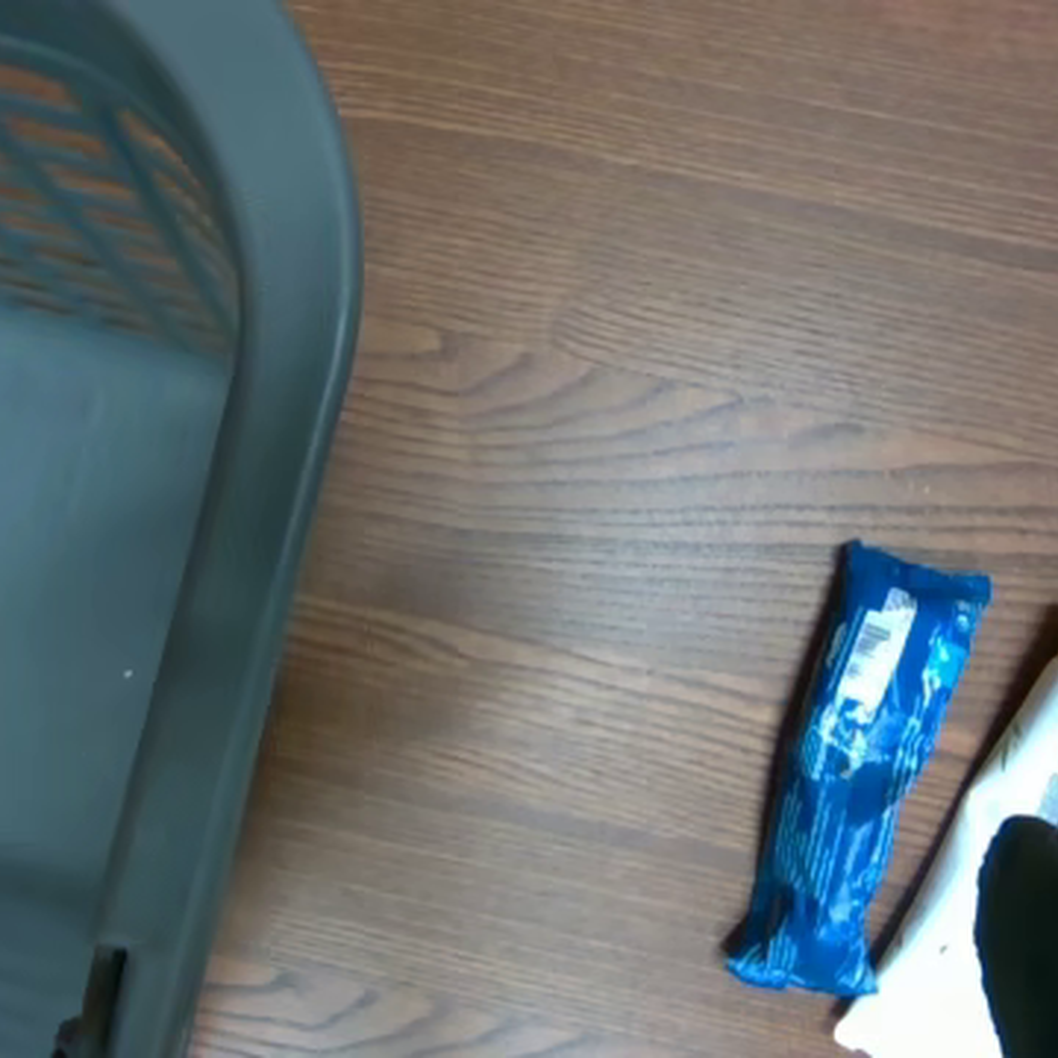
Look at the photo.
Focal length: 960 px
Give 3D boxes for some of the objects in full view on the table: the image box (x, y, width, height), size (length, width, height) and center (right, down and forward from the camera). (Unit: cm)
1. blue snack bar: [729, 541, 261, 455]; [18.4, 5.8, 3.6]; [13.5, 10.2, 40.4] cm

